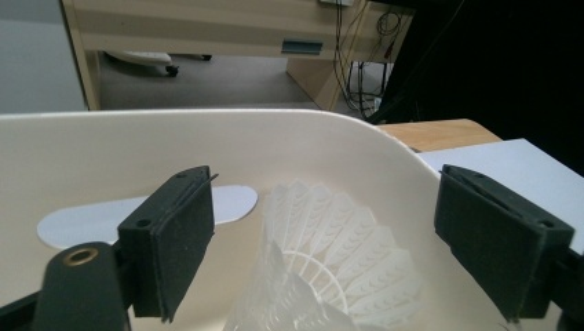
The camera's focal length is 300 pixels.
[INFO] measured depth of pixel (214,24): 119.3cm
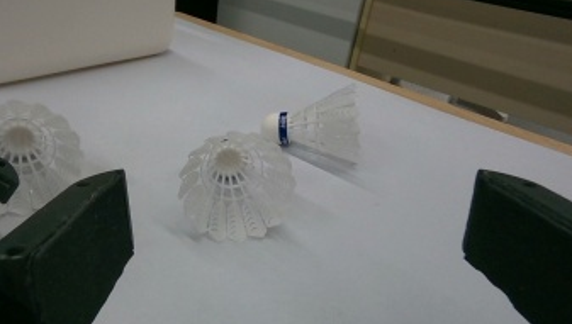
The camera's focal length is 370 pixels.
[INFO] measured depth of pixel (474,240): 9.2cm
